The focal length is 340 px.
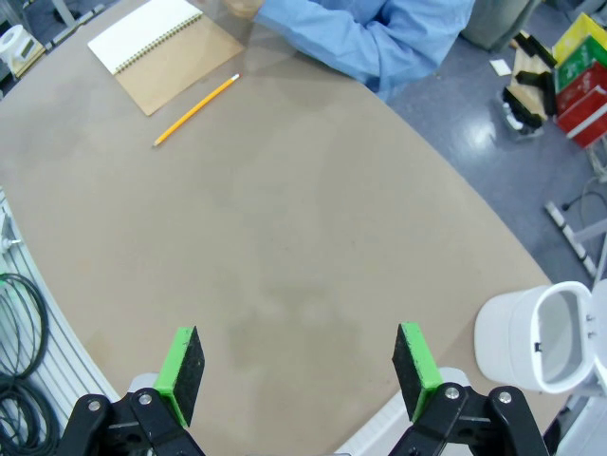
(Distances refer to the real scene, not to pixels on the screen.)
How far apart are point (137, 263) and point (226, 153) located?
0.204 m

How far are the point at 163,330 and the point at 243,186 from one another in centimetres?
22.7

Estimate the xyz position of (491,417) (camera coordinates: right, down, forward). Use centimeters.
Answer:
(5.4, 5.2, 7.8)

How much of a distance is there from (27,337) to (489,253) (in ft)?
2.898

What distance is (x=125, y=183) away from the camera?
47.0 cm

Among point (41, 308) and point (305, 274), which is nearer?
point (305, 274)

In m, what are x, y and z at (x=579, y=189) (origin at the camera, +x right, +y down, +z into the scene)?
(1.613, -0.272, 1.534)

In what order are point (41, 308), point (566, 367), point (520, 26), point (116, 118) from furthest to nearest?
point (520, 26) > point (41, 308) > point (116, 118) > point (566, 367)

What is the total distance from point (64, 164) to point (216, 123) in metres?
0.276

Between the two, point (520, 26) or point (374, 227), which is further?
point (520, 26)

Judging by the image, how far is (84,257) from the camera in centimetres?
44.0

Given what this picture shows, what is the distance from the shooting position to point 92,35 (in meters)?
0.542

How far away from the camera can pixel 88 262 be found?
1.442ft

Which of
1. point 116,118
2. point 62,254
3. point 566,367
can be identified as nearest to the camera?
point 566,367

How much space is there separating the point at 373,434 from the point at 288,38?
1.845 ft

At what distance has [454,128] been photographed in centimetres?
154.2

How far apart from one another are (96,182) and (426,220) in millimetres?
507

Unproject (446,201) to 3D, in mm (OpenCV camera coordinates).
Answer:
(215, -52, 488)

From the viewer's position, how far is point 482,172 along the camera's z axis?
4.914 feet

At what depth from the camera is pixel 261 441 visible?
0.398 m

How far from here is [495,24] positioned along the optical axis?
1.471 meters

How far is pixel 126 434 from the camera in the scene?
0.080 meters
